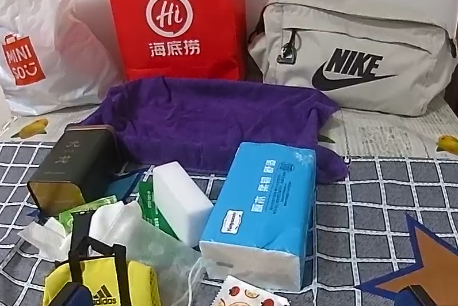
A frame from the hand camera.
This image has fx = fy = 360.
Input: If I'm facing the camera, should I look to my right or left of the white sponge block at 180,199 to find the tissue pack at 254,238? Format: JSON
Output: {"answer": "left"}
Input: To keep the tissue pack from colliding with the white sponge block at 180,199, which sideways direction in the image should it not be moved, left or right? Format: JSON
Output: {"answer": "left"}
